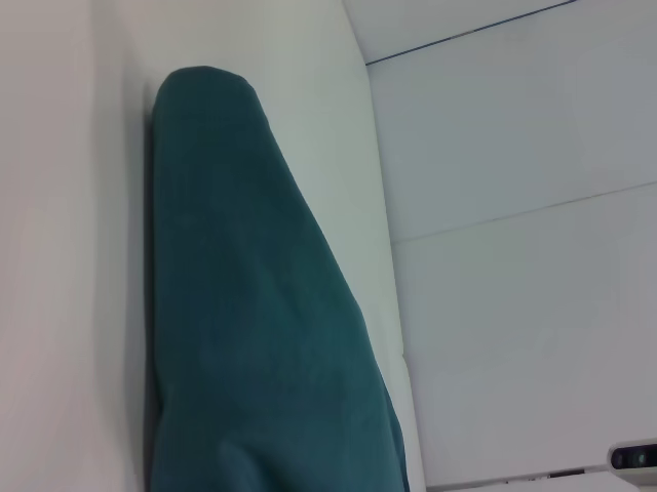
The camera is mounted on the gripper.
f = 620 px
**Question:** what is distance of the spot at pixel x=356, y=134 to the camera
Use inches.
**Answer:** Estimated at 35.5 in.

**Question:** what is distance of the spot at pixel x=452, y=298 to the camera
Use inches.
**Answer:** Estimated at 36.2 in.

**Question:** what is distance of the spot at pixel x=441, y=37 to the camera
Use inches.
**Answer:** Estimated at 43.5 in.

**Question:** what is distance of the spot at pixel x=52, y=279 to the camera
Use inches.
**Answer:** Estimated at 8.8 in.

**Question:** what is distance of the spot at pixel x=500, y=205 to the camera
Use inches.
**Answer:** Estimated at 37.3 in.

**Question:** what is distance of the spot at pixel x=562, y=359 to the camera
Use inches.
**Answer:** Estimated at 32.6 in.

